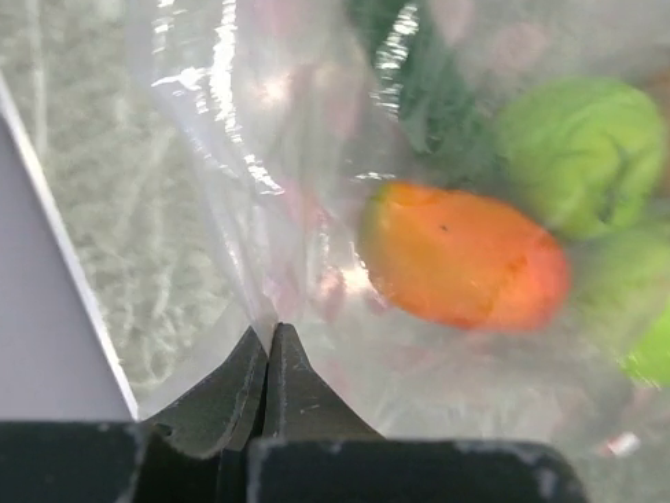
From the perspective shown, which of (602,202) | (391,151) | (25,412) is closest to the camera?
(602,202)

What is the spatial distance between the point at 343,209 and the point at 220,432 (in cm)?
21.5

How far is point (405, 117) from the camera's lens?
27.6 cm

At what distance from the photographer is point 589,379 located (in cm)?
30.5

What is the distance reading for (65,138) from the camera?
311 millimetres

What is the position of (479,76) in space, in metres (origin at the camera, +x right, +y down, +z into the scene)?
(0.071, -0.086, 0.272)

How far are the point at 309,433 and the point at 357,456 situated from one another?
0.147 ft

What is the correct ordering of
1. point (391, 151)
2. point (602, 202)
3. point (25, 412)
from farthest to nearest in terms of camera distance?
point (25, 412) → point (391, 151) → point (602, 202)

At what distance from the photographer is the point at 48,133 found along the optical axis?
0.311 metres

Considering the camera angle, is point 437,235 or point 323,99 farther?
point 323,99

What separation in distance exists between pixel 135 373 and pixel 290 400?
294 millimetres

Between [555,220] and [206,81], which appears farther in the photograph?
[206,81]

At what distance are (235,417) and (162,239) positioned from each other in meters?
0.259

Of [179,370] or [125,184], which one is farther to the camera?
[179,370]

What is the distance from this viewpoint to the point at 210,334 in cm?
33.4

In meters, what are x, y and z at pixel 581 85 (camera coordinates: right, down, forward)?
(0.115, -0.077, 0.262)

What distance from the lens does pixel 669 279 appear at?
260mm

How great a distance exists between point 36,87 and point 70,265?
109mm

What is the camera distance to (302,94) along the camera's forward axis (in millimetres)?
286

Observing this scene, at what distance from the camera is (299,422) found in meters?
0.080

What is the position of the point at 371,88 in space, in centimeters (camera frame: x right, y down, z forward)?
(1.8, -8.2, 27.7)

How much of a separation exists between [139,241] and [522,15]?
242 millimetres

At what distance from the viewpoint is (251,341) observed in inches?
4.91
